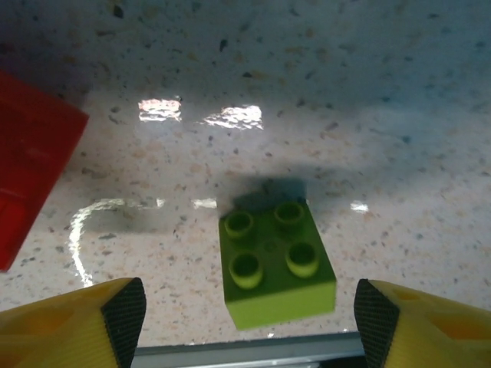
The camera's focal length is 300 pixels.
[request] Would a student be correct in claiming the camera is closer to the green brick at (281, 279) than to the red lego at (41, 128)?
[reply] no
[request] If I tell someone to run a cable straight from the camera to one object, which needs more cable, the red lego at (41, 128) or the green brick at (281, 279)?
[reply] the green brick
[request] If you read the image row by row starting at the top edge, which of the red lego at (41, 128) or the green brick at (281, 279) comes up first?
[reply] the red lego
